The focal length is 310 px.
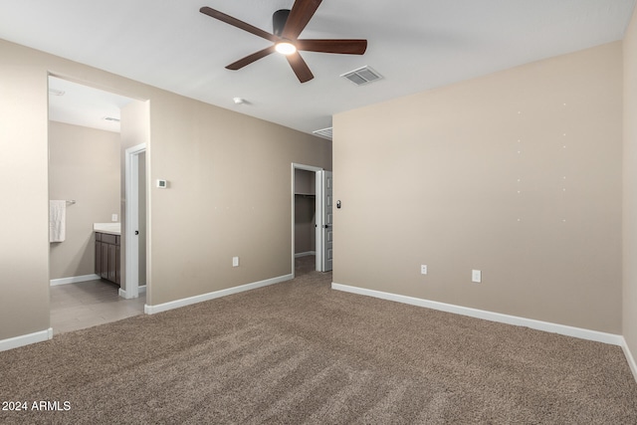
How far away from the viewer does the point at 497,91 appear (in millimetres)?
3281

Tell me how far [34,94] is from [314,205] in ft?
20.7

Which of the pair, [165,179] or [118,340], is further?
[165,179]

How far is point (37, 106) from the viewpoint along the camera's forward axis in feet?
9.21

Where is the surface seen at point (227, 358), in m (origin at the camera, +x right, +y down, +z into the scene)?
(-0.73, 1.17, 2.50)

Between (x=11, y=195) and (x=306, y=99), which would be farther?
(x=306, y=99)

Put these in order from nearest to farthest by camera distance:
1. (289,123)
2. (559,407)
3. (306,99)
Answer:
(559,407), (306,99), (289,123)

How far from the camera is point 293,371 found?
90.0 inches

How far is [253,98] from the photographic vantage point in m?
3.98

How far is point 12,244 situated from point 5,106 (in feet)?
3.84

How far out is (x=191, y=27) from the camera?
8.11 ft

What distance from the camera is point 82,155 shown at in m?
5.38

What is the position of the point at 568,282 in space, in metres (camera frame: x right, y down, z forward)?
(2.33, 0.65, 2.90)

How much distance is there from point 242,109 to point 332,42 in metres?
2.59

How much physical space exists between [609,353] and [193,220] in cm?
438

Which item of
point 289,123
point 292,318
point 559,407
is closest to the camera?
point 559,407

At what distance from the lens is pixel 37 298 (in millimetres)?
2820

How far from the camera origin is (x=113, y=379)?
2188 millimetres

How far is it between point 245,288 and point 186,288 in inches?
36.0

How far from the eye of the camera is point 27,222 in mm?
2773

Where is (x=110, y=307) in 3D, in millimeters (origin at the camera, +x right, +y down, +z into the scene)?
(-2600, 1184, 3900)

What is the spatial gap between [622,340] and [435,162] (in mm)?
2321
